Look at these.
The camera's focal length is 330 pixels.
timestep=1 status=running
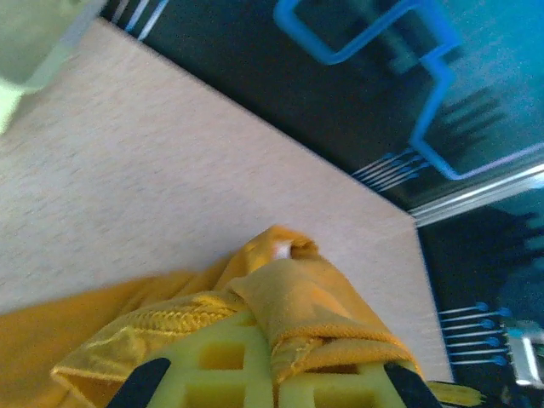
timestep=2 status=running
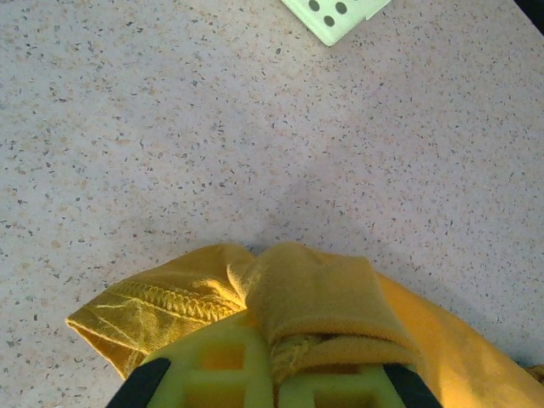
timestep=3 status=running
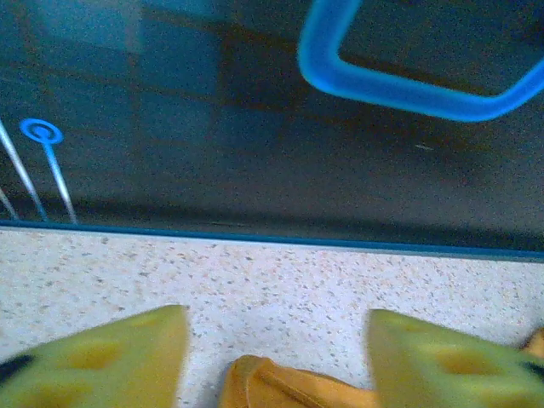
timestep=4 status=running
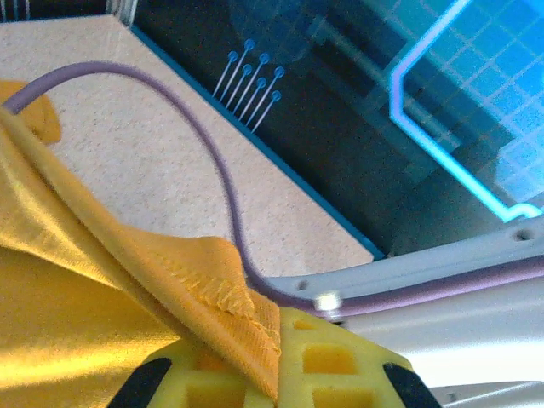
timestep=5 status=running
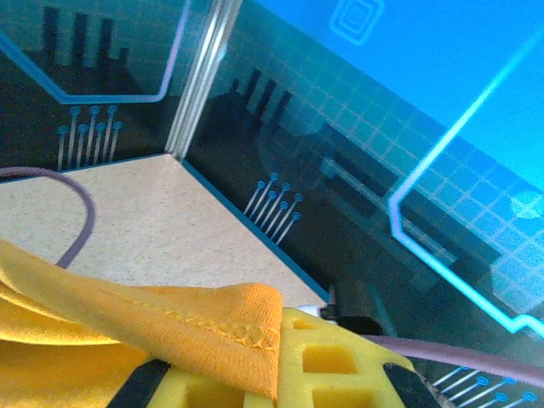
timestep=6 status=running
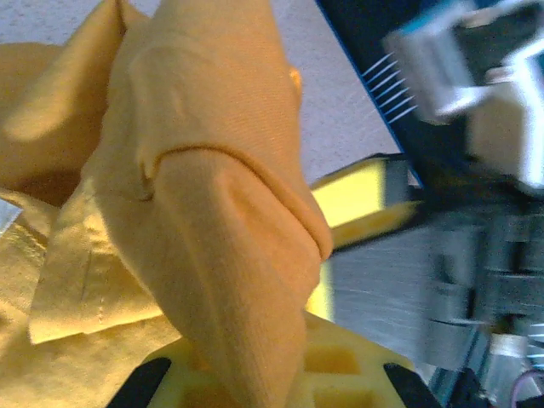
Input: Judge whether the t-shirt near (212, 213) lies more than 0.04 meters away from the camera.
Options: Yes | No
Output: Yes
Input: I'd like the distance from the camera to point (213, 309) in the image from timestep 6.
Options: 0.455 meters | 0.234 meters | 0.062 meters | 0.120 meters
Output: 0.062 meters
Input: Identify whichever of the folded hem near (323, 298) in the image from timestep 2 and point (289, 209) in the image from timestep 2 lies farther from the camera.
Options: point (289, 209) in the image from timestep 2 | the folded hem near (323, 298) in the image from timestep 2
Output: point (289, 209) in the image from timestep 2
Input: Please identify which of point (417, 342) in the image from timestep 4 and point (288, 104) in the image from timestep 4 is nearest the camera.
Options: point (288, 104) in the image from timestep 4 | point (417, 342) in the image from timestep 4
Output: point (417, 342) in the image from timestep 4
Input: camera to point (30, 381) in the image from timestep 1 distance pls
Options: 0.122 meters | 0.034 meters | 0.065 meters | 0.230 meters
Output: 0.230 meters
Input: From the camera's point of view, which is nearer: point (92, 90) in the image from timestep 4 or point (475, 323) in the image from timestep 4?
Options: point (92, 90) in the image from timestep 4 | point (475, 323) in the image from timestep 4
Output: point (475, 323) in the image from timestep 4
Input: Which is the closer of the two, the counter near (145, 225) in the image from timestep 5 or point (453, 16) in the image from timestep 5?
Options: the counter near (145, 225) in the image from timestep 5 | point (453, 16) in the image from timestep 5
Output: point (453, 16) in the image from timestep 5
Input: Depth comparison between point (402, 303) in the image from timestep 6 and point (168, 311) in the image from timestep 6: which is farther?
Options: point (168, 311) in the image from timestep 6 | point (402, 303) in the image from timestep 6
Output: point (402, 303) in the image from timestep 6
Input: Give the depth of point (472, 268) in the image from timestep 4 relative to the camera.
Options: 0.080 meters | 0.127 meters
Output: 0.127 meters
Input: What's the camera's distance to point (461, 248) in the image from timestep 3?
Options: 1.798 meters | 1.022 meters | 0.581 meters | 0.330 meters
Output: 0.330 meters
